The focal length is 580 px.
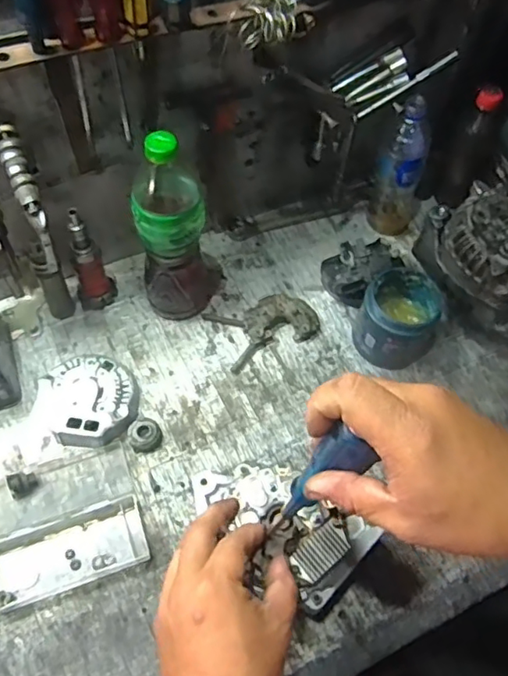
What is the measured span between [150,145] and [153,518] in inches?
15.58

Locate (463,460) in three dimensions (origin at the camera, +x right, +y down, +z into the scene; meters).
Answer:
(0.106, 0.062, 0.292)

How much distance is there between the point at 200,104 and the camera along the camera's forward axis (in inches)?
25.54

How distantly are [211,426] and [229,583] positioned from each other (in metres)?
0.311

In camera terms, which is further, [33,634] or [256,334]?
[256,334]

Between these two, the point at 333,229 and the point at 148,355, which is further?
the point at 333,229

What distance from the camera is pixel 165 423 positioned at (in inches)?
27.64

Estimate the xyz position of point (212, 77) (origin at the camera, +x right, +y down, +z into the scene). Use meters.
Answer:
(-0.045, -0.286, 0.628)

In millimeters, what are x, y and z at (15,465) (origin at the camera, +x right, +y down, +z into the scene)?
(-274, 146, 667)

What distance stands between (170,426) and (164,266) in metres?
0.194

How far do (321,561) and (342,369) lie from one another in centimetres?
31.4

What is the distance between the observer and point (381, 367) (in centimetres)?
75.7

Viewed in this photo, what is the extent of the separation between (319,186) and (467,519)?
0.666 metres

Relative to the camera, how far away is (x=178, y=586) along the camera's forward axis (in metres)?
0.411

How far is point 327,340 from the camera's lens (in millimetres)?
775

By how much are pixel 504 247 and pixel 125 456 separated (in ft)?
1.643

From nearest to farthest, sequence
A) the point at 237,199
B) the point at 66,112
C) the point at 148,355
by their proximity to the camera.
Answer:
the point at 66,112 → the point at 148,355 → the point at 237,199

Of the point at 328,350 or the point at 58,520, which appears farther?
the point at 328,350

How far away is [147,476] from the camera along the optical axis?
2.187 feet

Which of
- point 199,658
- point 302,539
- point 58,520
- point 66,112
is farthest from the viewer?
point 58,520

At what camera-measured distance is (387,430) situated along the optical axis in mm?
297

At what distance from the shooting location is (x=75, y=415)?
657mm

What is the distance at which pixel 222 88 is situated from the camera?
2.117 ft
